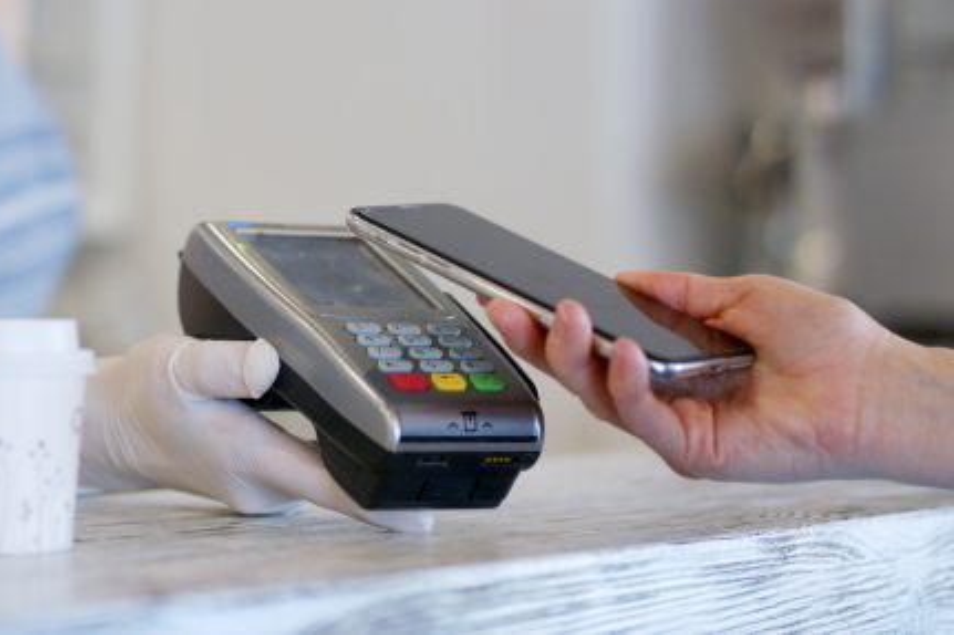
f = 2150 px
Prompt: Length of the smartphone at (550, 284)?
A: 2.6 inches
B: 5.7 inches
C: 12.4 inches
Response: B

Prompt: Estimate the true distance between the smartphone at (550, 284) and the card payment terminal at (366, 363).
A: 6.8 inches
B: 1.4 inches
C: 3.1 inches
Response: C

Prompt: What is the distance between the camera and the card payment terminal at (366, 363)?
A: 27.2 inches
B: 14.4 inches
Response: A

